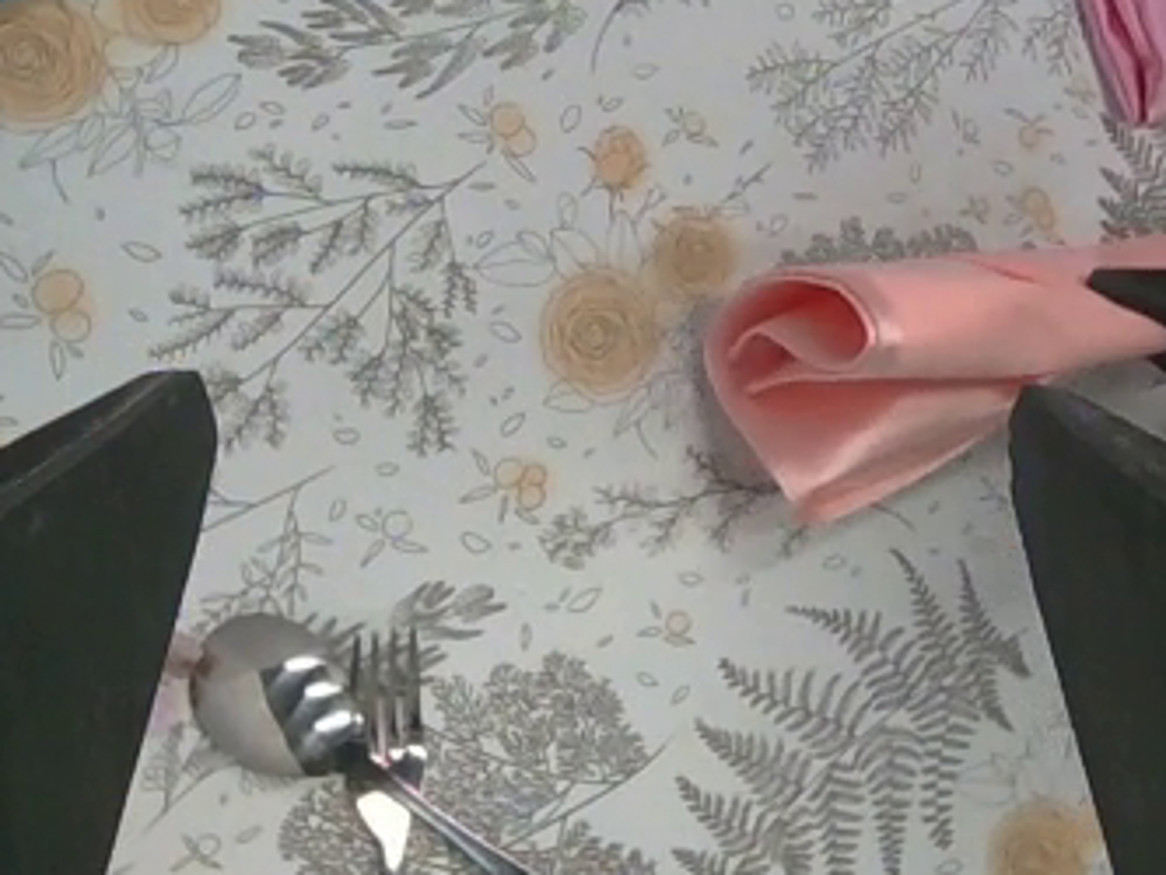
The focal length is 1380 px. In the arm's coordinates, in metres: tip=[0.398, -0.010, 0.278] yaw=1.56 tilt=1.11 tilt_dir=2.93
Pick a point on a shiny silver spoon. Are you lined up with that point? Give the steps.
Shiny silver spoon: at (274, 705)
Spot straight below the gripper: (257, 472)
Offset right in the picture ≈ 0.008 m
Offset up in the picture ≈ -0.063 m
Picture right, in the arm's axes = (cos(yaw), sin(yaw)) = (cos(1.56), sin(1.56)) = (0.011, 1.000)
Picture up, in the arm's axes = (-sin(yaw), cos(yaw)) = (-1.000, 0.011)
Move = offset right × picture right + offset up × picture up = 0.008 × (0.011, 1.000) + (-0.063) × (-1.000, 0.011) = (0.063, 0.007) m
Target = tip + move = (0.398, -0.010) + (0.063, 0.007) = (0.461, -0.003) m
Length of the move = √(0.063² + 0.007²) = 0.063 m
Lined up (within 0.02 m)? 0.063 ≥ 0.02, so no
